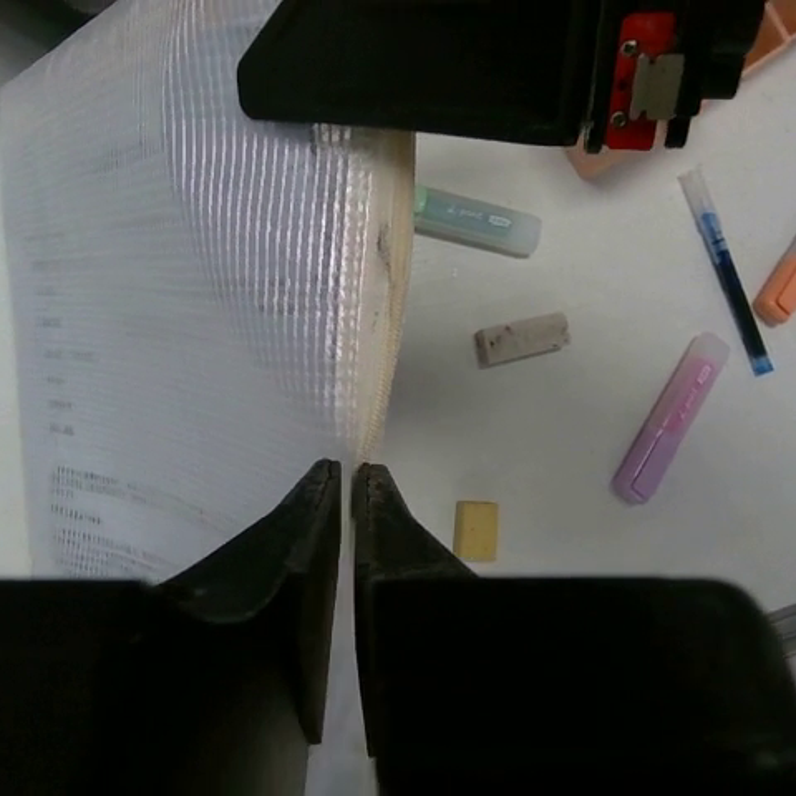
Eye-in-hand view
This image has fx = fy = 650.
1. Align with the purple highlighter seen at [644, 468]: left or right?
Right.
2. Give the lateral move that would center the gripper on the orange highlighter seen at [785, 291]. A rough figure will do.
27 cm right.
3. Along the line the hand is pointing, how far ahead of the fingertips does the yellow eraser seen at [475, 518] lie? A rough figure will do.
10 cm.
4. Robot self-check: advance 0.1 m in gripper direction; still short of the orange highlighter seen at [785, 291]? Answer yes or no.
Yes.
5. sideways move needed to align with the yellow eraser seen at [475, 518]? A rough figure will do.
6 cm right.
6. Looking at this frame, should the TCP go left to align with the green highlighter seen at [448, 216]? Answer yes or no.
No.
